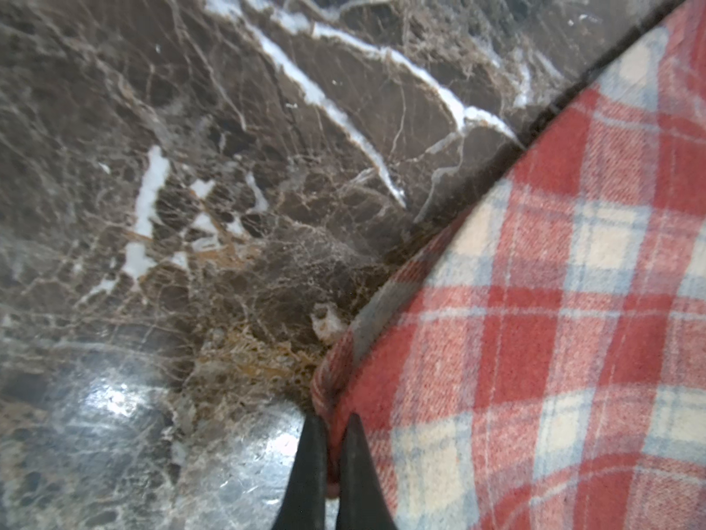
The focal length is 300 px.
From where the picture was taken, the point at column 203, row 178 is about 9.4 centimetres away.
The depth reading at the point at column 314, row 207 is 11.0 centimetres.
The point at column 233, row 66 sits 9.6 centimetres from the camera.
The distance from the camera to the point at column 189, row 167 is 9.2 centimetres.
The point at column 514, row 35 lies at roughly 14.4 centimetres from the camera.
